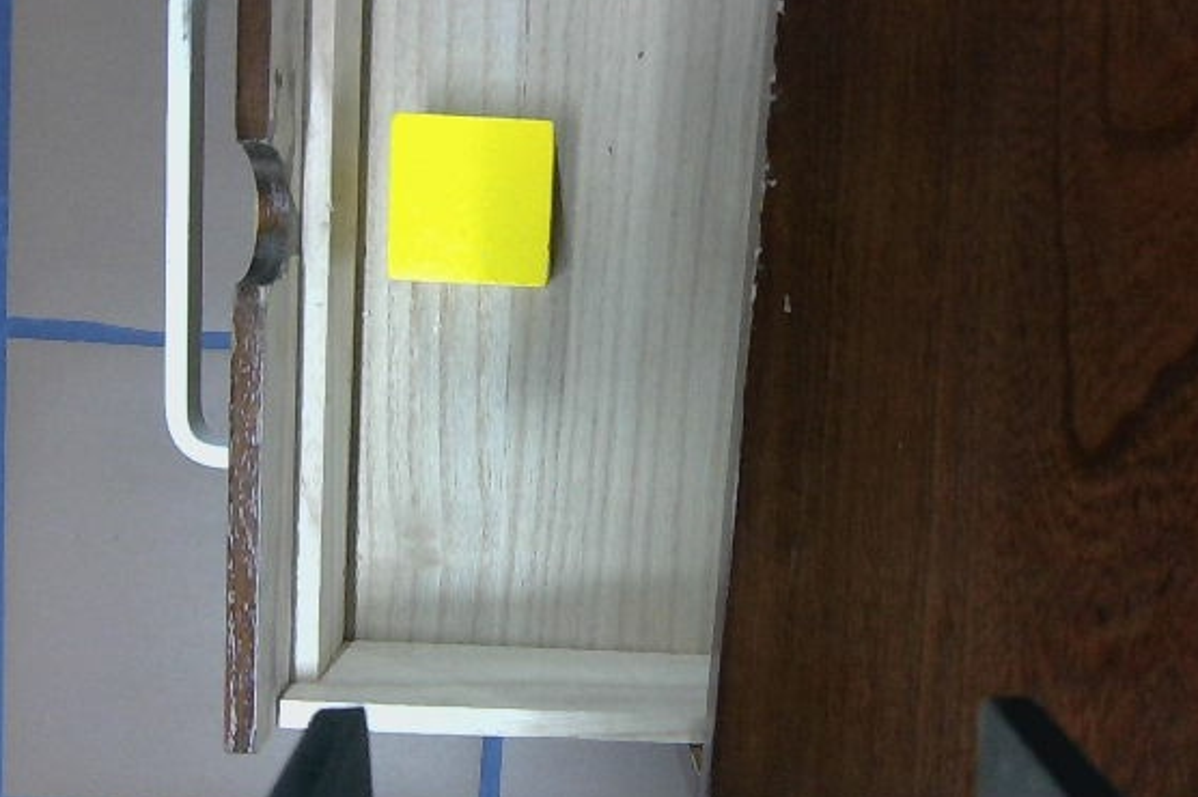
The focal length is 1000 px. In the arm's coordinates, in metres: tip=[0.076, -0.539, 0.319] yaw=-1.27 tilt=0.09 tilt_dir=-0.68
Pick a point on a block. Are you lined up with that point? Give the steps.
Block: at (470, 190)
Where the gripper would land: (588, 493)
Gap right in the picture ≈ -0.035 m
Gap up in the picture ≈ 0.102 m
Picture right, in the arm's axes = (cos(yaw), sin(yaw)) = (cos(-1.27), sin(-1.27)) = (0.296, -0.955)
Picture up, in the arm's axes = (-sin(yaw), cos(yaw)) = (0.955, 0.296)
Move = gap right * picture right + gap up * picture up = -0.035 * (0.296, -0.955) + 0.102 * (0.955, 0.296) = (0.087, 0.064) m
New position = tip + move = (0.076, -0.539) + (0.087, 0.064) = (0.163, -0.475) m
Length of the move = sqrt(0.087^2 + 0.064^2) = 0.108 m
Lined up (within 0.02 m)? 0.108 >= 0.02, so no
